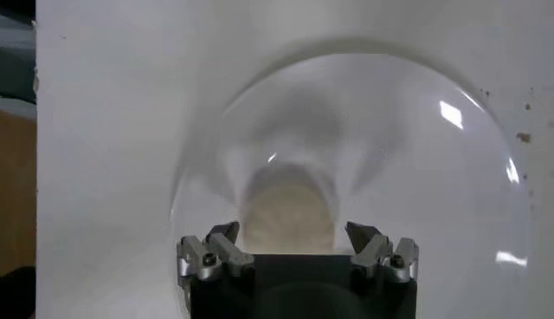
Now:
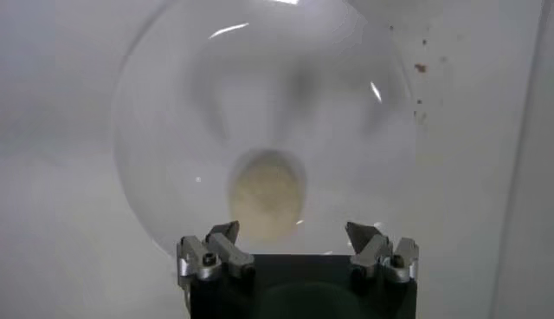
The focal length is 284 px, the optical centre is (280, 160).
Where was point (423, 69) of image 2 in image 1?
[527, 139]
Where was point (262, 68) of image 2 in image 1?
[339, 153]
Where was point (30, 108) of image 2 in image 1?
[79, 214]
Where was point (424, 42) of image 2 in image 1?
[527, 106]
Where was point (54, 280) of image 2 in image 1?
out of view
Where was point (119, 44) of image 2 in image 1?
[174, 136]
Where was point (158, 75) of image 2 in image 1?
[221, 172]
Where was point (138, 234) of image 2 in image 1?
out of view
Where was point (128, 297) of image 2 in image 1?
out of view
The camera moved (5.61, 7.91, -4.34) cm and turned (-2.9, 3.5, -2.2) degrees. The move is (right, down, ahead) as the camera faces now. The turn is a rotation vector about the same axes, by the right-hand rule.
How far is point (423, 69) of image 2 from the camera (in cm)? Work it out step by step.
Same point in image 1: (527, 139)
Lens distortion: small
With the camera's turn undone = (527, 139) rotated by (2.9, -3.5, 2.2) degrees = (500, 135)
Disparity in x = 500 - 423 = 77 px
Pixels from centre = 500 - 280 = 220 px
Depth = (focal length × move right - pixels from centre × move ahead) / disparity = (284 × 5.61 - 220 × (-4.34)) / 77 = (1593.24 - (-954.8)) / 77 = 2548.04 / 77 = 33.1 cm
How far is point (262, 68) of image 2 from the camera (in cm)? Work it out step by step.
Same point in image 1: (339, 153)
Lens distortion: small
With the camera's turn undone = (339, 153) rotated by (2.9, -3.5, 2.2) degrees = (322, 141)
Disparity in y = 141 - 68 = 73 px
Pixels from centre = 141 - 160 = -19 px
Depth = (focal length × move down - pixels from centre × move ahead) / disparity = (284 × 7.91 - (-19) × (-4.34)) / 73 = (2246.44 - 82.46) / 73 = 2163.98 / 73 = 29.6 cm
